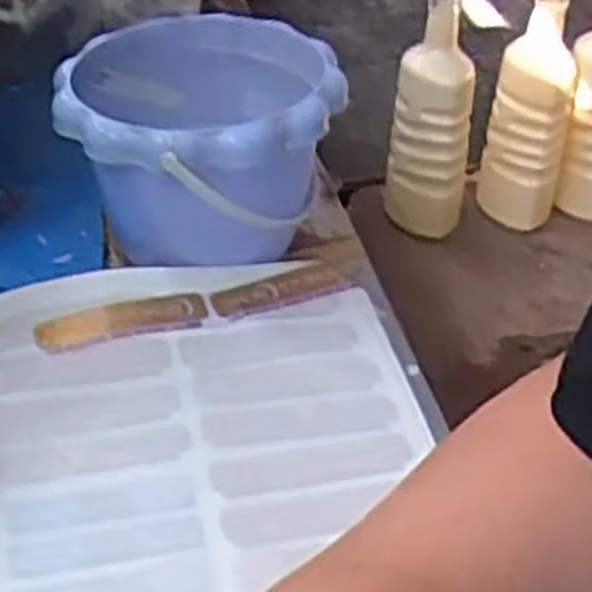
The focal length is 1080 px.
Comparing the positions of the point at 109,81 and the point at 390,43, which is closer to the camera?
the point at 109,81

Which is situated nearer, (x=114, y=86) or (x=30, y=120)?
(x=114, y=86)

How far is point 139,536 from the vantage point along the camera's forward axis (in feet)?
1.553

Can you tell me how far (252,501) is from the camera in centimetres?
48.9

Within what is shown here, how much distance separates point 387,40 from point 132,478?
1.247 m

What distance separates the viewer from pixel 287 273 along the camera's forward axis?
611mm

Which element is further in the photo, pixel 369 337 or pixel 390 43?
pixel 390 43

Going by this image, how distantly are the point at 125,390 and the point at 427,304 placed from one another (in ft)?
1.834

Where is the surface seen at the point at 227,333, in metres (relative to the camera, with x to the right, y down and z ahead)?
(-0.037, 0.020, 0.580)

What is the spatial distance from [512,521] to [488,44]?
1.510 m

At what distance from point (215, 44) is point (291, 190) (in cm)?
12.9

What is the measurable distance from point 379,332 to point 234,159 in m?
0.126

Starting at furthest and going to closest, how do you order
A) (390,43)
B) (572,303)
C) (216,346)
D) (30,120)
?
1. (390,43)
2. (572,303)
3. (30,120)
4. (216,346)

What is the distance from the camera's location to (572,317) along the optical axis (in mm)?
1057

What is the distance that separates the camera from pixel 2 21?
80.7cm

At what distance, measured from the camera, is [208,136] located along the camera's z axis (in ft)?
1.745

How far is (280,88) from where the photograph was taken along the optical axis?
2.156 feet

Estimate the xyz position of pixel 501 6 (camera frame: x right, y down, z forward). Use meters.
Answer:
(0.340, -0.483, 1.831)

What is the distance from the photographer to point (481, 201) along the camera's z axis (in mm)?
1229

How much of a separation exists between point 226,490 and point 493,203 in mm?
808

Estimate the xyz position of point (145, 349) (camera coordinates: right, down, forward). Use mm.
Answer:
(-79, 28, 562)

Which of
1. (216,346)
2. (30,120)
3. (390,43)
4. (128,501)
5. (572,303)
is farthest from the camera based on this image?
(390,43)

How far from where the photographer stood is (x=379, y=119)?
4.819 feet
